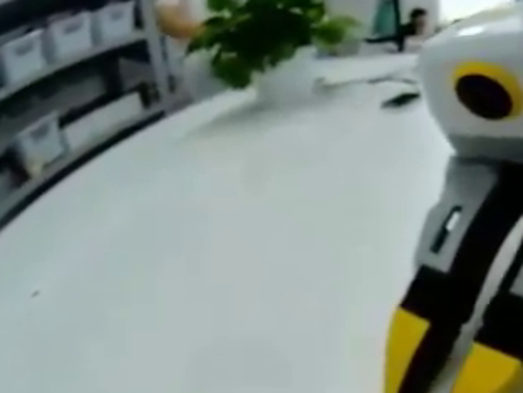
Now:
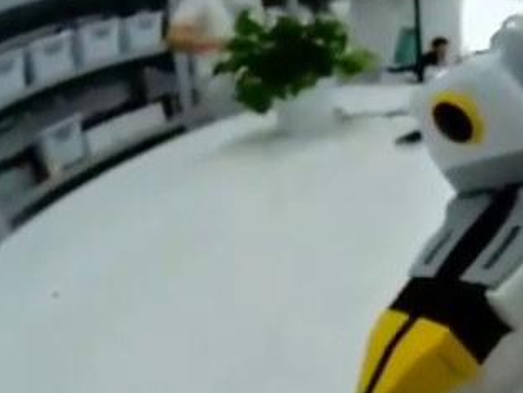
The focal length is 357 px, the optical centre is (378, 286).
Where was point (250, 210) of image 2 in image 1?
[233, 183]
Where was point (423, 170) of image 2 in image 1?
[415, 133]
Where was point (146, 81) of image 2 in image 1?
[121, 72]
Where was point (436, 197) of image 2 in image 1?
[433, 161]
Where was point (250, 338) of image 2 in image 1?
[240, 318]
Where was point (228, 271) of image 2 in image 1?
[212, 247]
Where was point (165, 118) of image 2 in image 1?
[142, 107]
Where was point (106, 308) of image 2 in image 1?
[85, 301]
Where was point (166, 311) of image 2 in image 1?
[147, 297]
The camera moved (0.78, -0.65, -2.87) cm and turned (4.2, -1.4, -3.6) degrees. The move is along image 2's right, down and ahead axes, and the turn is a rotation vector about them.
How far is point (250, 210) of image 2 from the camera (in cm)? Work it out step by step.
Match in image 1: (233, 183)
Lens distortion: too large to triangulate
Estimated depth ≈ 41.5 cm
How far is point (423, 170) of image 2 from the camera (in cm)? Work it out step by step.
Match in image 1: (415, 133)
Lens distortion: too large to triangulate
Estimated depth ≈ 49.0 cm
